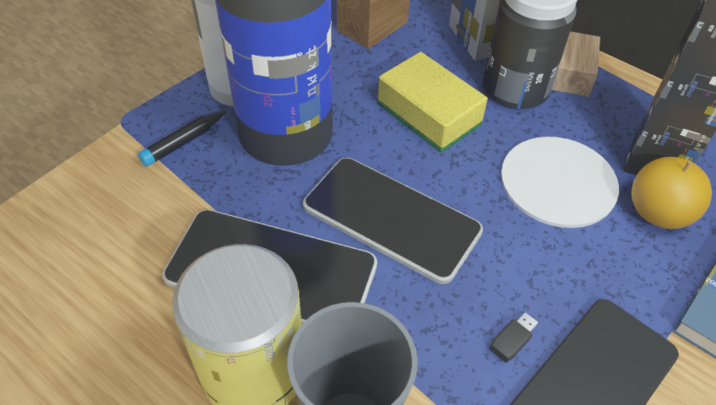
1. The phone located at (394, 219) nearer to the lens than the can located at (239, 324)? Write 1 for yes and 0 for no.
0
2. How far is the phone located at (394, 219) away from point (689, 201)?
Roughly 232 millimetres.
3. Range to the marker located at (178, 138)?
The depth is 604 millimetres.
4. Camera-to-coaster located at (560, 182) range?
That's 592 millimetres.
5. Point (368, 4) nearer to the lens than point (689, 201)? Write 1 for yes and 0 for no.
0
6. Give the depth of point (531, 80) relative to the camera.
618 millimetres, roughly.
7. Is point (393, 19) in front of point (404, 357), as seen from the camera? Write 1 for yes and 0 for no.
0
